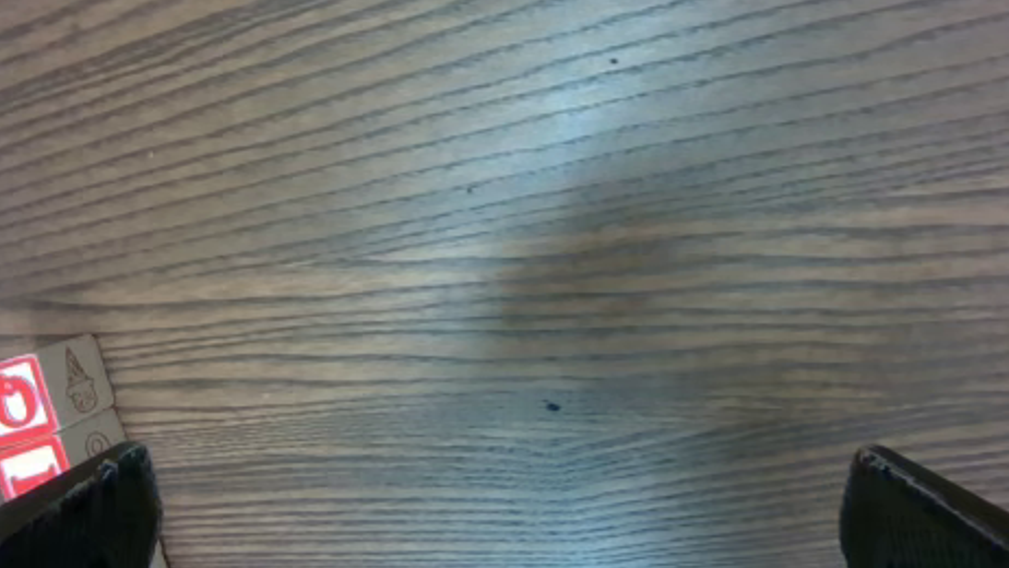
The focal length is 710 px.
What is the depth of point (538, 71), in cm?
24.4
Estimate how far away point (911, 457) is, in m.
0.235
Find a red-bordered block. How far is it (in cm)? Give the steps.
Location: (5, 383)
Edges: (0, 364), (25, 441)
Size in pixels = √((25 − 0)² + (441 − 364)²) = 81 px
Actual size ≈ 2.9 cm
Distance from the camera = focal length × actual size ÷ size in pixels = 710 × 2.9 ÷ 81 = 25.4 cm
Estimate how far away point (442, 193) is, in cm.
25.2
